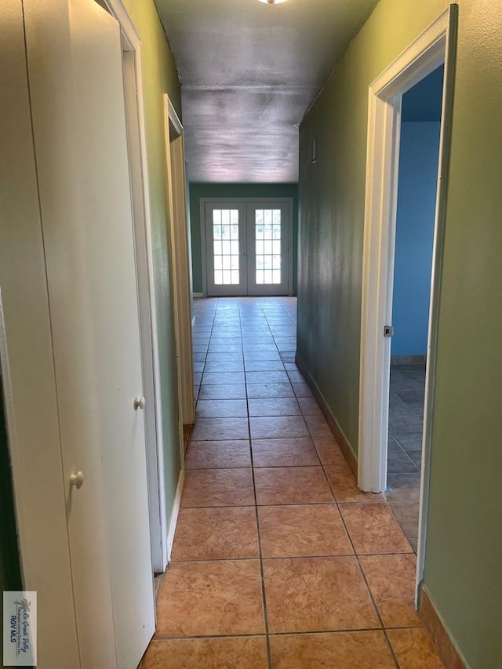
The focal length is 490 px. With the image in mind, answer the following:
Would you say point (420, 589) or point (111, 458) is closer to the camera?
point (111, 458)

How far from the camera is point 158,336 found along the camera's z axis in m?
2.03

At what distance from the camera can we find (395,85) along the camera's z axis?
2.08m

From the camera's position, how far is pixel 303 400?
161 inches

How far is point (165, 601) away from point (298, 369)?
10.8 ft

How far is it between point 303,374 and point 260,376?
1.44 feet

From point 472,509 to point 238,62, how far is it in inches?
103

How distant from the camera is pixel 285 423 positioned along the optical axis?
11.9 feet

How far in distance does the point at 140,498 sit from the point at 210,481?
124 centimetres

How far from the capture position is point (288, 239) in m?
10.6

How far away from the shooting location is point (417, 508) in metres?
2.51

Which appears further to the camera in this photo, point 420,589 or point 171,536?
point 171,536

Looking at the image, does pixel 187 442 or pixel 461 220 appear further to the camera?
pixel 187 442

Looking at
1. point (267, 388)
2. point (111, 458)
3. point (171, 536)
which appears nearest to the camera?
point (111, 458)

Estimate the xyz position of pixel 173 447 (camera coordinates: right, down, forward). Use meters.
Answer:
(-0.40, 0.58, 2.49)

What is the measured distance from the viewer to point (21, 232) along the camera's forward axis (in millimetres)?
781

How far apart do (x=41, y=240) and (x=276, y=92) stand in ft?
10.1

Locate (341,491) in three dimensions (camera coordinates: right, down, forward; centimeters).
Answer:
(50, 87, 269)

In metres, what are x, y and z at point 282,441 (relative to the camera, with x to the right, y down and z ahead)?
(0.22, 0.73, 3.34)

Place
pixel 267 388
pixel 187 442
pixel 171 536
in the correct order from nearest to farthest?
1. pixel 171 536
2. pixel 187 442
3. pixel 267 388

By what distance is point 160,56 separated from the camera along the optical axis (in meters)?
2.21

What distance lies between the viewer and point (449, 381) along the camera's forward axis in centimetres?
154

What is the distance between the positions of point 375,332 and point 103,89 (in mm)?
1695
